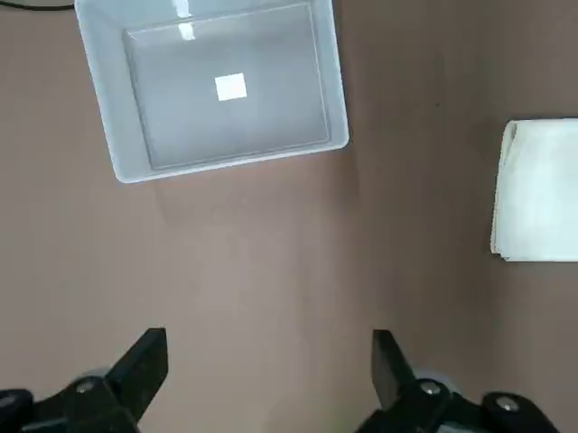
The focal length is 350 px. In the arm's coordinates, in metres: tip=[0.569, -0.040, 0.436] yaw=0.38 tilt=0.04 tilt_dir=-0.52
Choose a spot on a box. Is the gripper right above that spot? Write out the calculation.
Box: pixel (339, 81)
Spot straight below the gripper: (284, 211)
Gap right in the image ~ 0.075 m
Gap up in the image ~ 0.183 m
Image right, in the arm's axes = (cos(yaw), sin(yaw)) = (cos(0.38), sin(0.38)) = (0.929, 0.371)
Image up, in the arm's axes = (-sin(yaw), cos(yaw)) = (-0.371, 0.929)
Move = gap right * image right + gap up * image up = 0.075 * (0.929, 0.371) + 0.183 * (-0.371, 0.929) = (0.002, 0.198) m
Target = tip + move = (0.569, -0.040) + (0.002, 0.198) = (0.571, 0.158) m
Length of the move = sqrt(0.002**2 + 0.198**2) = 0.198 m
Lined up (within 0.02 m)? 0.198 >= 0.02, so no
